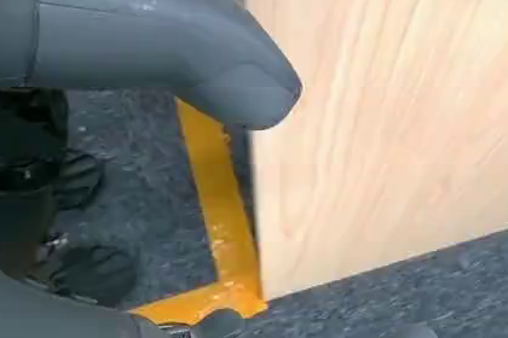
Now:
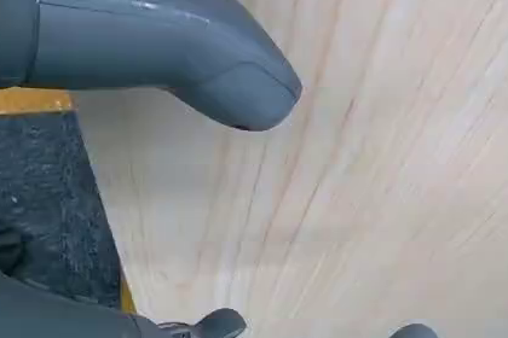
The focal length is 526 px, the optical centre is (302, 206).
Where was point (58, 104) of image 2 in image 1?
hidden
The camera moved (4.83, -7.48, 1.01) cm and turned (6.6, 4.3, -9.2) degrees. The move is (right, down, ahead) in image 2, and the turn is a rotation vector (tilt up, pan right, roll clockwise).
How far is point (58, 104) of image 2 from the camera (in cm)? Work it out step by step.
In image 1: hidden, so can't triangulate
Estimated depth ≈ 82.3 cm
